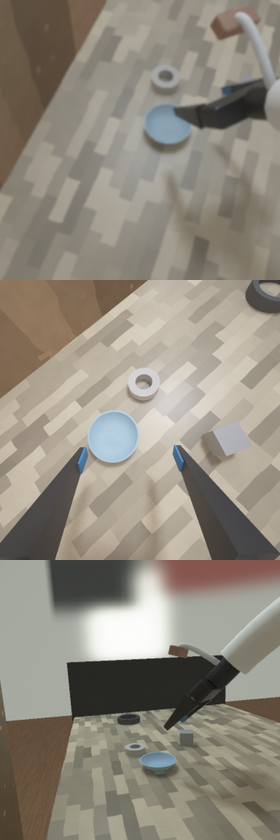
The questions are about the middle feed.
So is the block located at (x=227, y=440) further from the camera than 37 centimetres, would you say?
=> nope
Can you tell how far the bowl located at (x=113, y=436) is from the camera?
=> Estimated at 26.6 centimetres.
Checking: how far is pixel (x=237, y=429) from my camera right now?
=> About 23.1 centimetres.
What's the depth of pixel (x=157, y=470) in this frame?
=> Estimated at 25.5 centimetres.
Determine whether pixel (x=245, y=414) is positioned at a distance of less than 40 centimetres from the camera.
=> yep
